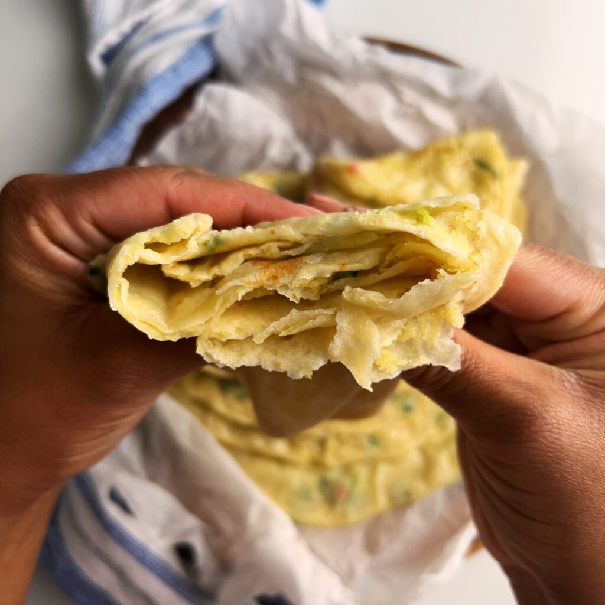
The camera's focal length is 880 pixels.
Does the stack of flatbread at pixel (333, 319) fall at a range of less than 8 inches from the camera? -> no
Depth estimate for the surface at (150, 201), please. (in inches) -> 21.1 inches
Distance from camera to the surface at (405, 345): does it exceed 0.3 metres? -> yes
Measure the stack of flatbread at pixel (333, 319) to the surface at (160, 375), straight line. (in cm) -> 13.9 centimetres
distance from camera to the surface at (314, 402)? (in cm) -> 54.8 centimetres
